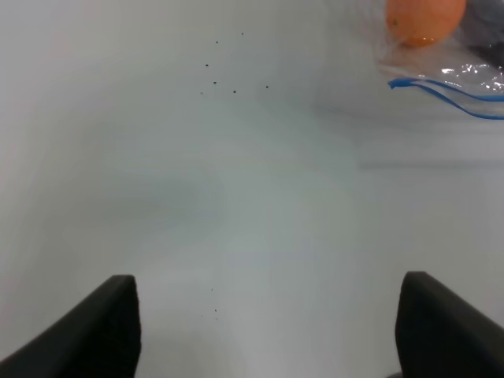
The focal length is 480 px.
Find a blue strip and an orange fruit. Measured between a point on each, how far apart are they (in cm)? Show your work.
Blue strip: at (403, 82), depth ≈ 49.0 cm
Orange fruit: at (419, 23), depth ≈ 49.9 cm
Offset in the image plane ≈ 6.6 cm
Depth offset = 49.9 − 49.0 = 0.9 cm
Distance = √(offset in the image plane² + depth offset²) = √(6.6² + 0.9²) = 6.7 cm
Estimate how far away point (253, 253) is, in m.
0.42
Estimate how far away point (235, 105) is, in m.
0.47
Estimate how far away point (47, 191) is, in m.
0.43
